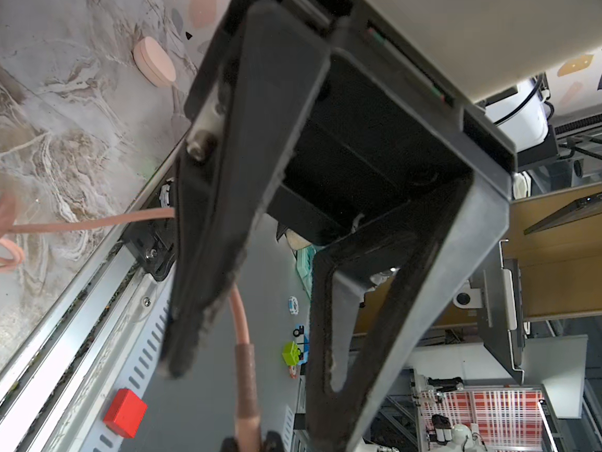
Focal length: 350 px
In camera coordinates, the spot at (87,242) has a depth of 30 cm.
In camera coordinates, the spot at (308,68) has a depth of 9 cm.
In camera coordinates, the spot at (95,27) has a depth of 38 cm.
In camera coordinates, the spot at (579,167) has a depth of 67 cm.
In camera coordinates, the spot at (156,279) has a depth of 37 cm.
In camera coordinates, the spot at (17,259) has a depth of 24 cm.
